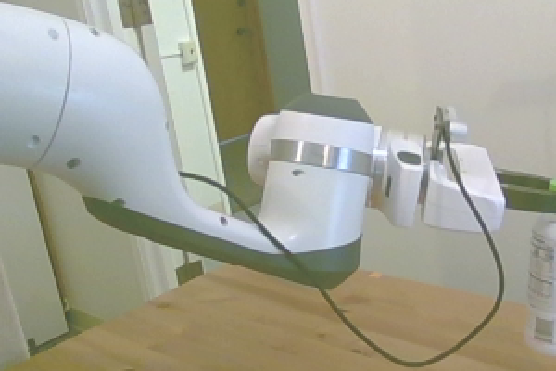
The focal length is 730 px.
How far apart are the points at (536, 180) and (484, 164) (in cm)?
5.8
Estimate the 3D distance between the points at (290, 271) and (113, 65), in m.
0.23
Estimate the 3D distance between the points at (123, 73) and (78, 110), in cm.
4.3
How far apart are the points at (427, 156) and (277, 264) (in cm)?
21.0
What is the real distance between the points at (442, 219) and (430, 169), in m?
0.05
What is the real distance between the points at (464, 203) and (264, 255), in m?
0.19
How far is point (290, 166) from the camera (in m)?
0.65
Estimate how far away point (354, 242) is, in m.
0.66
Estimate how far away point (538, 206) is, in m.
0.75
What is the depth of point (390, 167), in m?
0.73
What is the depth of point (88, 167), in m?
0.52
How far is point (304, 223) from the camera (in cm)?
63.9
